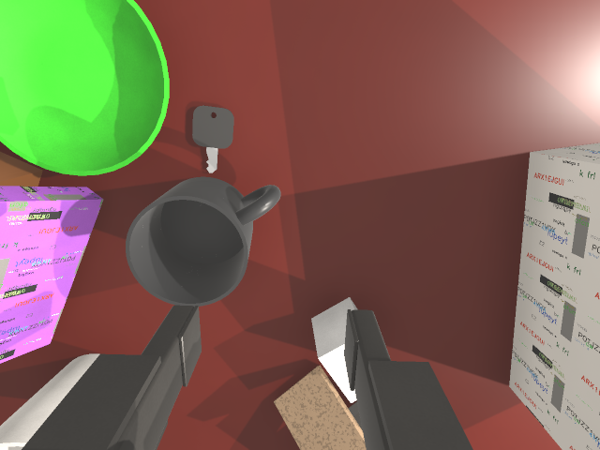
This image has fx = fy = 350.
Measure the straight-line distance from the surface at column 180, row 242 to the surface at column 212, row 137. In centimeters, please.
About 8.3 cm

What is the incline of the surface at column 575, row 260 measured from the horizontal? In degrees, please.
About 90°

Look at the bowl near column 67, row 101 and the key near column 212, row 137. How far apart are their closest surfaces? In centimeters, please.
About 2.1 cm

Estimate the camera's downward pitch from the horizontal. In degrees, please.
About 71°

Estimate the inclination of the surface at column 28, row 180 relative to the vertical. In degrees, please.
About 0°

